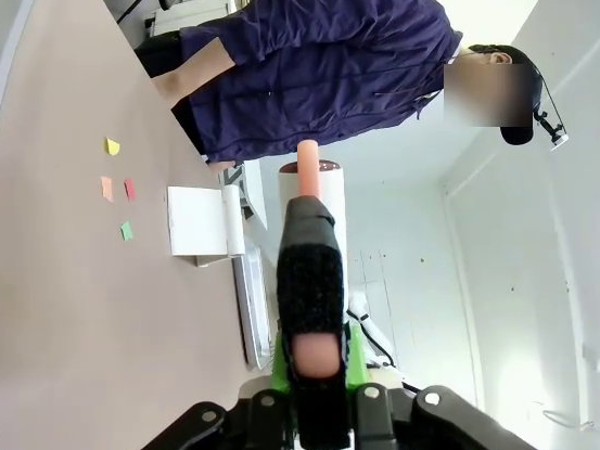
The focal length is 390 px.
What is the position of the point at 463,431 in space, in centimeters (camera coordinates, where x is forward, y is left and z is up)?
(8.5, -4.2, -5.2)

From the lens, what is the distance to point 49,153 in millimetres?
263

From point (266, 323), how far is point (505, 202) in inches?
93.58

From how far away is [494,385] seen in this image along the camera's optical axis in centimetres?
306.2

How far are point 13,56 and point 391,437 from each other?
1.040 feet

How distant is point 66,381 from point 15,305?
0.07 meters

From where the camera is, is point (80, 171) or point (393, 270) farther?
point (393, 270)

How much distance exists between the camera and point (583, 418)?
5.911 ft

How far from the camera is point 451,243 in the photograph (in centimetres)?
382.4

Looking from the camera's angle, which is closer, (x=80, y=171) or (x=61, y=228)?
(x=61, y=228)

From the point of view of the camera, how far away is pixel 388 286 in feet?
12.67

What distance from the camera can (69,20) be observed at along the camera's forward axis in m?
0.29

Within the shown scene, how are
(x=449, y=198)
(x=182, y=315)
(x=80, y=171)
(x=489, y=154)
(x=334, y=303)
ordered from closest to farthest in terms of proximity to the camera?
(x=334, y=303), (x=80, y=171), (x=182, y=315), (x=489, y=154), (x=449, y=198)

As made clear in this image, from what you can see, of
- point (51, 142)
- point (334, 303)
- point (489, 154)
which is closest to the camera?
point (334, 303)

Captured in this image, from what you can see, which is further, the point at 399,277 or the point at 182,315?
the point at 399,277

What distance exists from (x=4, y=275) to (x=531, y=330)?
3086 mm

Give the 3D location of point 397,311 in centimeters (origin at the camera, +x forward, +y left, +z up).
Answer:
(379.2, -98.6, -86.8)

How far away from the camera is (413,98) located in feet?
2.77

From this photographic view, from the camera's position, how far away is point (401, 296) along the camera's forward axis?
381.6cm

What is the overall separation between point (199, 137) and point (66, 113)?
0.58m

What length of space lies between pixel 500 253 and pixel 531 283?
46.4 centimetres

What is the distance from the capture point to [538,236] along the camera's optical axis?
94.29 inches

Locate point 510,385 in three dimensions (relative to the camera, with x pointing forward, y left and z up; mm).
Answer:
(2766, -1772, -1321)
